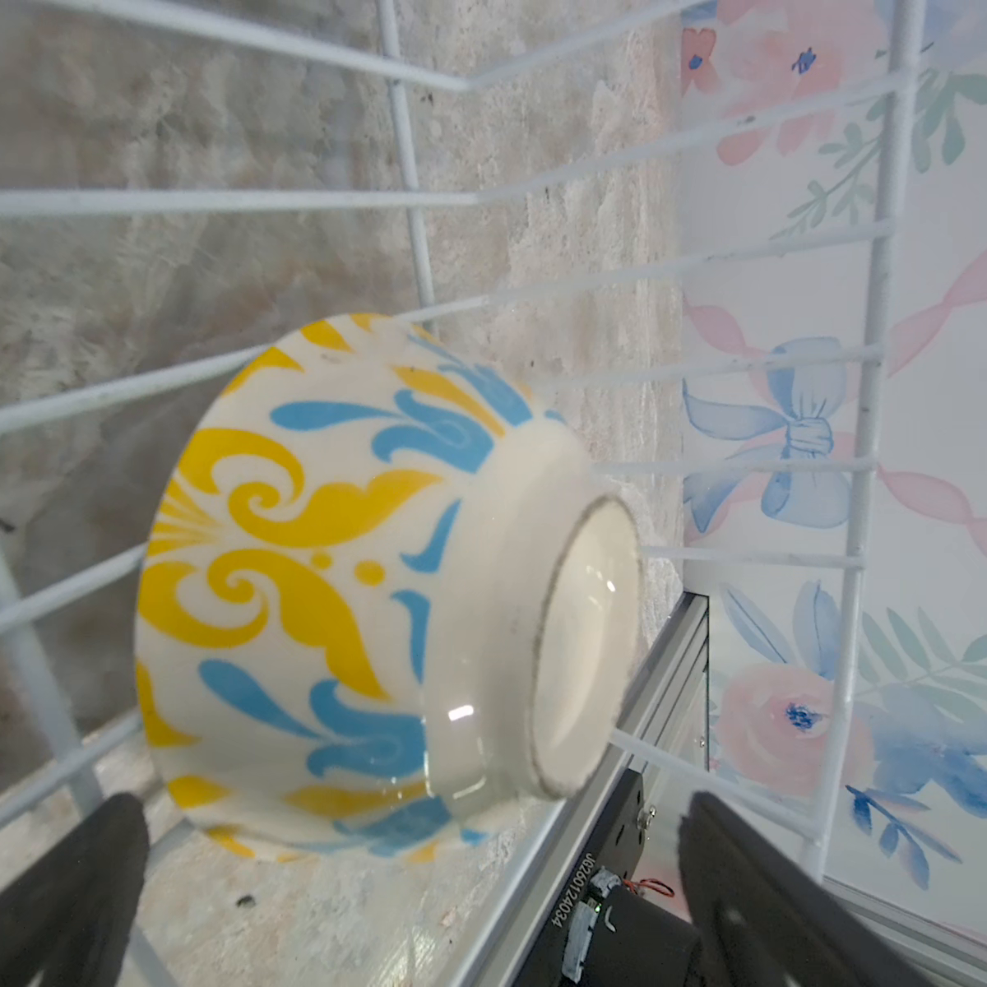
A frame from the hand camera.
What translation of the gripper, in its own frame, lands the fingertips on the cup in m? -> left: 0.003 m, up: 0.039 m, forward: 0.006 m
